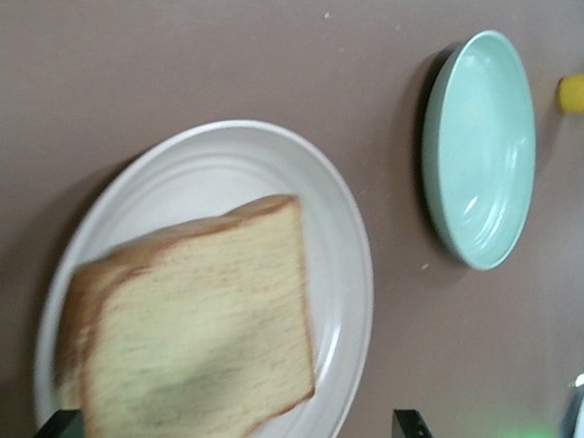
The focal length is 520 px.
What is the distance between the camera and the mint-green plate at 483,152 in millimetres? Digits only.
492
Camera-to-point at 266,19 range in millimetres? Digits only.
288
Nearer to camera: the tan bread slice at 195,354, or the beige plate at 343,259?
tan bread slice
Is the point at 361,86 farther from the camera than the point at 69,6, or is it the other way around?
point at 361,86
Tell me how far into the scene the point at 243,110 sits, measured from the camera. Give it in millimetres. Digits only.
279
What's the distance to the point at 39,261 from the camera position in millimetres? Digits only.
202
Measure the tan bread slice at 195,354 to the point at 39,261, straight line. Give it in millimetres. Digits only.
77
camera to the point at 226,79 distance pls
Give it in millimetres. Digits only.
269
